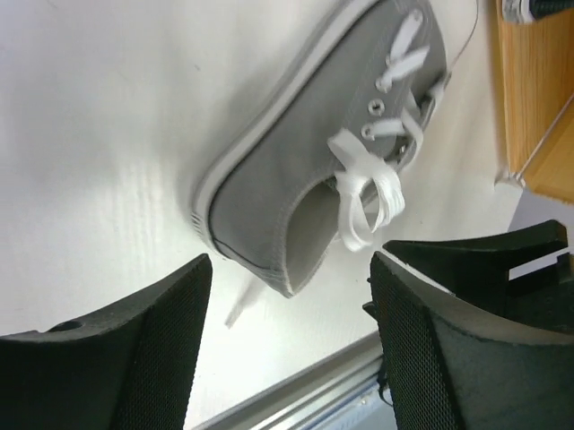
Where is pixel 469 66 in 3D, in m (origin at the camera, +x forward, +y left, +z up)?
(0.351, -0.179, 0.151)

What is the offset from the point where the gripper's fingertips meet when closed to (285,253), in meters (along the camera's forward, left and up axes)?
(0.030, 0.002, 0.000)

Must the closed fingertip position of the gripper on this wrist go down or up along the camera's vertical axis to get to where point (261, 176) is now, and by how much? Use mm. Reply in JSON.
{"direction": "up", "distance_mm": 41}

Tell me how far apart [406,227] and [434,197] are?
53 millimetres

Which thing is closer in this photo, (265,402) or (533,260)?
(533,260)

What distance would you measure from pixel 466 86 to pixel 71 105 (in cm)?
35.7

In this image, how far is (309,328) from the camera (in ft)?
1.126

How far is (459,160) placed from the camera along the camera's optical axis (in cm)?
41.1

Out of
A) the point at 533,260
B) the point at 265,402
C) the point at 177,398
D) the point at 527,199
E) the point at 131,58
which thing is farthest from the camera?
the point at 527,199

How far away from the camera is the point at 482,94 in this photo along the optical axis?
38.8 cm

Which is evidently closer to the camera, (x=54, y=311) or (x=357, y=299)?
(x=54, y=311)

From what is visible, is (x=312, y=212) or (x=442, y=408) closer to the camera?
(x=442, y=408)

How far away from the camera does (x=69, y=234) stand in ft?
0.574

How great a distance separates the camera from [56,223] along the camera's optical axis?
16.9 cm

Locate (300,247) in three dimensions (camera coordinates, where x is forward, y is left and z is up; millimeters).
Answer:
(190, -5, -17)

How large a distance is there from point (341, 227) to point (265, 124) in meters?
0.081

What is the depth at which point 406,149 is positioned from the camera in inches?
7.78

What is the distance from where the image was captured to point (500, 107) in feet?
1.373

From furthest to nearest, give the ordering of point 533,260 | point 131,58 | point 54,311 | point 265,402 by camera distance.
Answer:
point 265,402 → point 533,260 → point 54,311 → point 131,58

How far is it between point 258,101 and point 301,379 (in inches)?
11.47

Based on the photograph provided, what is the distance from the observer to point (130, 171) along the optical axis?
0.598 feet

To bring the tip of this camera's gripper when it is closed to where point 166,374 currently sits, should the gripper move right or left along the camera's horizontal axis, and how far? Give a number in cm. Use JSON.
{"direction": "left", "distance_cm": 3.3}

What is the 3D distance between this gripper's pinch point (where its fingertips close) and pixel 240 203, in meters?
0.057

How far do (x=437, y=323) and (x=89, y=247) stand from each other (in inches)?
6.86

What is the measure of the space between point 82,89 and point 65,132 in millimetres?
21

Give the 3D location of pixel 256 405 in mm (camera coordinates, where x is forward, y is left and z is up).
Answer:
(338, 34, -183)

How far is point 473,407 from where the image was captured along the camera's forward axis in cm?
6.6
